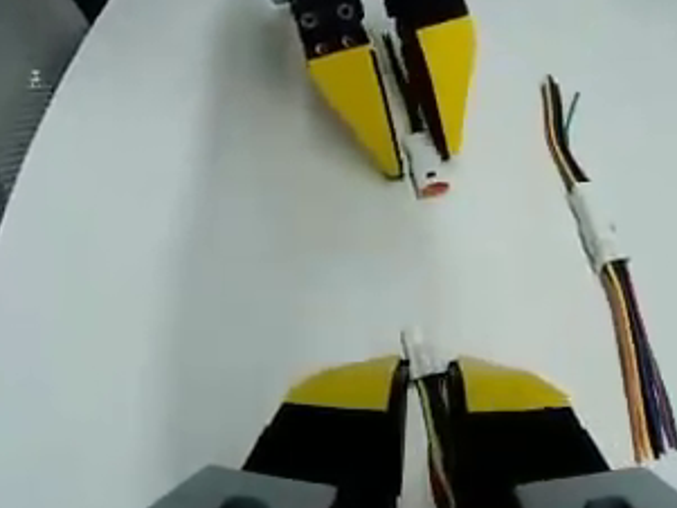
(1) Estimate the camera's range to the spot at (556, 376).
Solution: 0.127 meters.
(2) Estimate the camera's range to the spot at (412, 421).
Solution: 0.132 meters.
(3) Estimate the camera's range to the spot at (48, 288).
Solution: 0.151 meters.
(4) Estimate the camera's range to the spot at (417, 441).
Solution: 0.129 meters.
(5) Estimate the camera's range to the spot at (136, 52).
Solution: 0.220 meters.
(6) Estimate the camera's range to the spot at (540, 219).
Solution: 0.155 meters.
